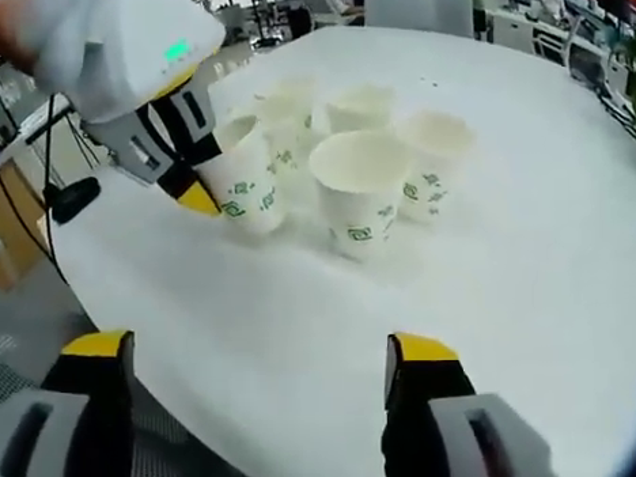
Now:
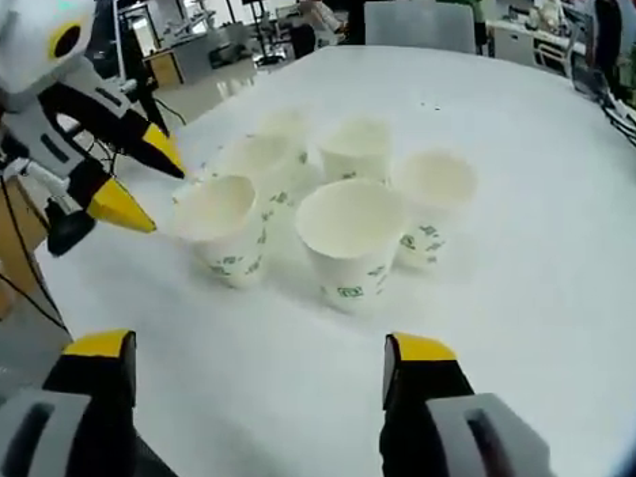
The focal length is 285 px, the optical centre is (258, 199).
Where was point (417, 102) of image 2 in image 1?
[417, 78]
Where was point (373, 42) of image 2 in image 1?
[373, 24]
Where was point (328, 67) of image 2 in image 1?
[330, 44]
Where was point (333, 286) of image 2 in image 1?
[343, 228]
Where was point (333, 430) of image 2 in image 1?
[349, 374]
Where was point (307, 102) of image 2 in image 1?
[309, 76]
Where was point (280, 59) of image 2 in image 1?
[277, 41]
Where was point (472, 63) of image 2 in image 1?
[471, 47]
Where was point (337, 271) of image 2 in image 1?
[350, 208]
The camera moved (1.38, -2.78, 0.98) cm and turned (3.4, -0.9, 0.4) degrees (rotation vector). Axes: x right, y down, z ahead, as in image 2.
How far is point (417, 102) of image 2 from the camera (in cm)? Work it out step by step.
Same point in image 1: (417, 78)
Lens distortion: too large to triangulate
Depth by eye ≈ 46.3 cm
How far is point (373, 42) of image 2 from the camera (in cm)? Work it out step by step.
Same point in image 1: (373, 24)
Lens distortion: too large to triangulate
Depth by eye ≈ 90.7 cm
